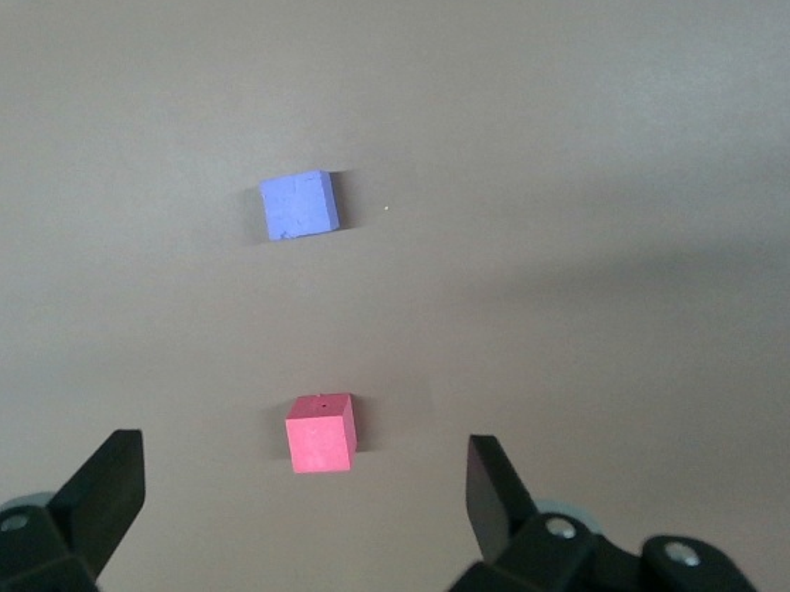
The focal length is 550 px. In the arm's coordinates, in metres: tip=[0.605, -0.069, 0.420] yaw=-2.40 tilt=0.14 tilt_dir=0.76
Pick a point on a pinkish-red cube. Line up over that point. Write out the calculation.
Pinkish-red cube: pixel (319, 421)
Spot straight below the gripper: (386, 280)
Gap right in the picture ≈ -0.067 m
Gap up in the picture ≈ -0.137 m
Picture right, in the arm's axes = (cos(yaw), sin(yaw)) = (cos(-2.40), sin(-2.40)) = (-0.737, -0.675)
Picture up, in the arm's axes = (-sin(yaw), cos(yaw)) = (0.675, -0.737)
Move = gap right × picture right + gap up × picture up = -0.067 × (-0.737, -0.675) + (-0.137) × (0.675, -0.737) = (-0.043, 0.146) m
Target = tip + move = (0.605, -0.069) + (-0.043, 0.146) = (0.562, 0.077) m
Length of the move = √((-0.043)² + 0.146²) = 0.152 m
Already lined up (within 0.02 m)? 0.152 ≥ 0.02, so no
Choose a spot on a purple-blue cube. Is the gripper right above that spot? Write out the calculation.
Purple-blue cube: pixel (300, 208)
Spot straight below the gripper: (386, 280)
Gap right in the picture ≈ -0.077 m
Gap up in the picture ≈ 0.077 m
Picture right, in the arm's axes = (cos(yaw), sin(yaw)) = (cos(-2.40), sin(-2.40)) = (-0.737, -0.675)
Picture up, in the arm's axes = (-sin(yaw), cos(yaw)) = (0.675, -0.737)
Move = gap right × picture right + gap up × picture up = -0.077 × (-0.737, -0.675) + 0.077 × (0.675, -0.737) = (0.109, -0.005) m
Target = tip + move = (0.605, -0.069) + (0.109, -0.005) = (0.714, -0.074) m
Length of the move = √(0.109² + (-0.005)²) = 0.109 m
Lined up (within 0.02 m)? 0.109 ≥ 0.02, so no
